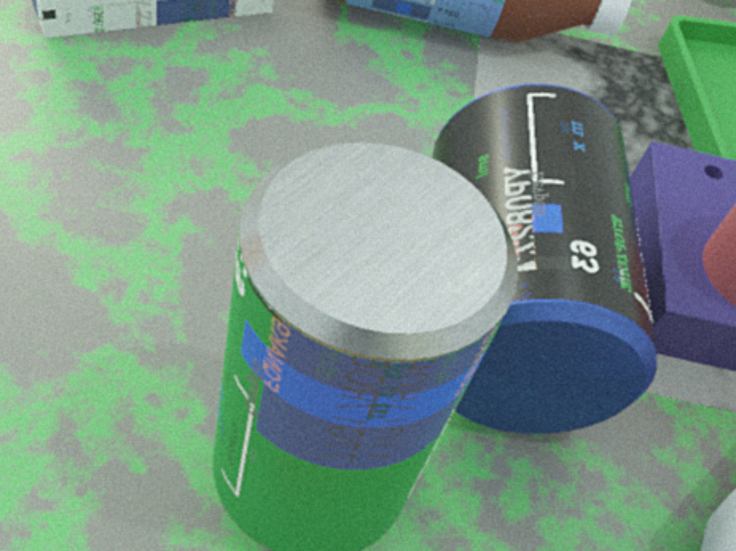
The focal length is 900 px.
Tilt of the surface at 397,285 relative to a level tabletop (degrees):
0
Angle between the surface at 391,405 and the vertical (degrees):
0
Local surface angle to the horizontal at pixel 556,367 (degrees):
90
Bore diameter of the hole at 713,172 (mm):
9
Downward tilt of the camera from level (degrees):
49
